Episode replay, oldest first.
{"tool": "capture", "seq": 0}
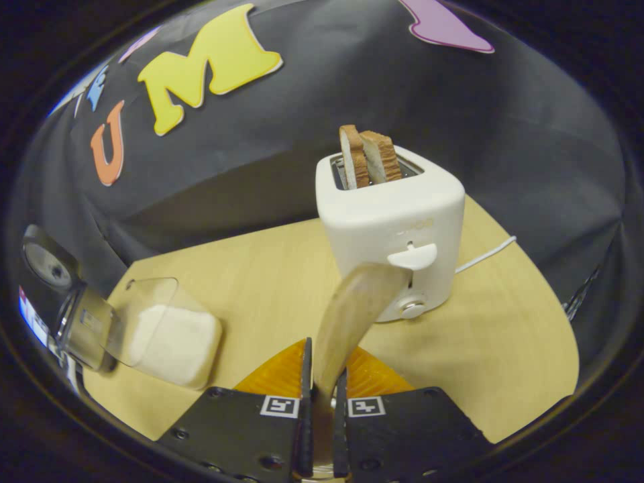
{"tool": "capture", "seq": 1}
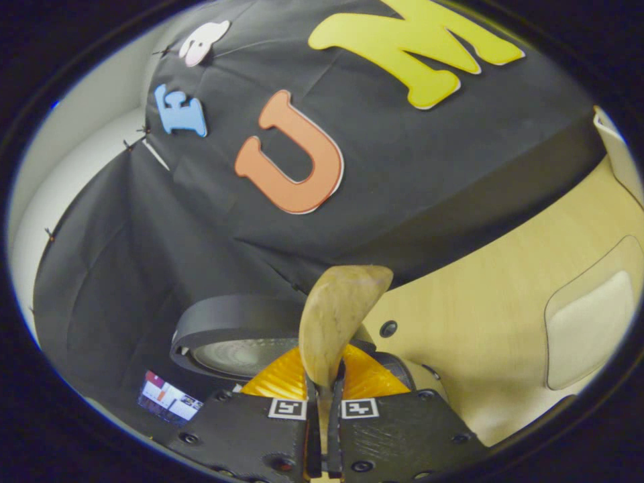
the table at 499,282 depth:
34.4 cm
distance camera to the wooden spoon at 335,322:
8.7 cm
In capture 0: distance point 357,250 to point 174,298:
20.2 cm
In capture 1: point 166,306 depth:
75.4 cm
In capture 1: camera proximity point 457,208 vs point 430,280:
Point 457,208
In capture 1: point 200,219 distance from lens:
84.1 cm
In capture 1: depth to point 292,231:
72.1 cm
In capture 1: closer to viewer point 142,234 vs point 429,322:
Point 429,322
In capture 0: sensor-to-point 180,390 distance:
18.8 cm
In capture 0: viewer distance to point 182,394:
18.1 cm
